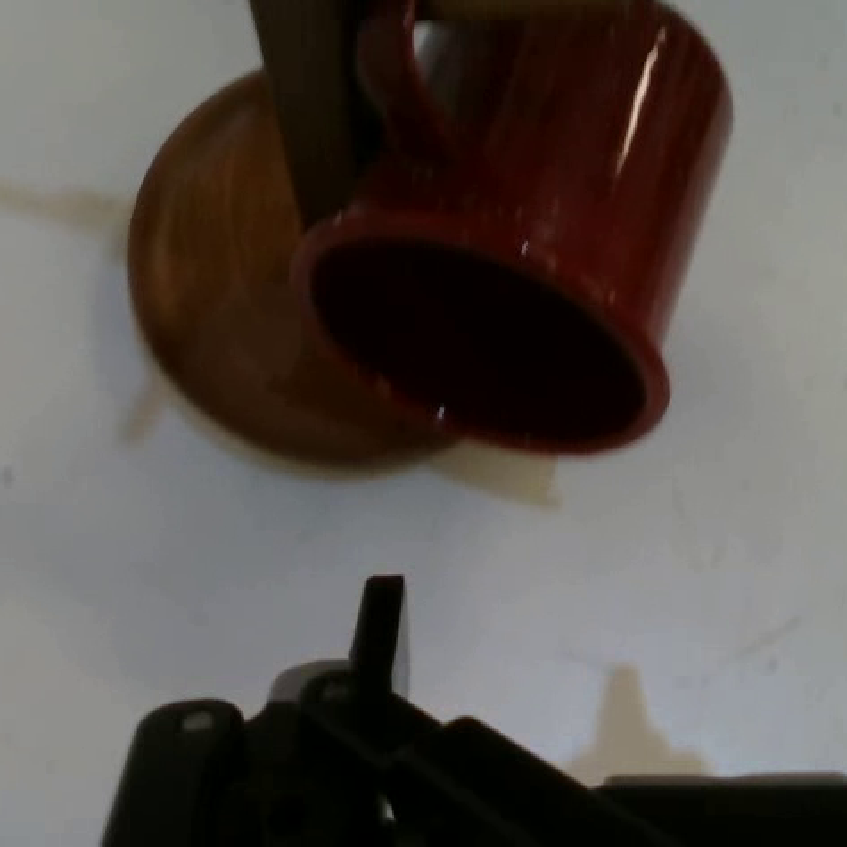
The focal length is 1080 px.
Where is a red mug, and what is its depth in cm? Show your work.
Pixel: (553, 173)
Endpoints: (365, 172), (690, 246)
Size in pixels = sqrt((690 - 365)**2 + (246 - 172)**2) = 333 px
Physical size ~ 8.1 cm
Depth = focal length * physical size / size in pixels = 1080 * 8.1 / 333 = 26.3 cm
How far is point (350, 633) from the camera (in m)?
0.33
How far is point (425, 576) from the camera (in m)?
0.34
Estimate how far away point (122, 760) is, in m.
0.32
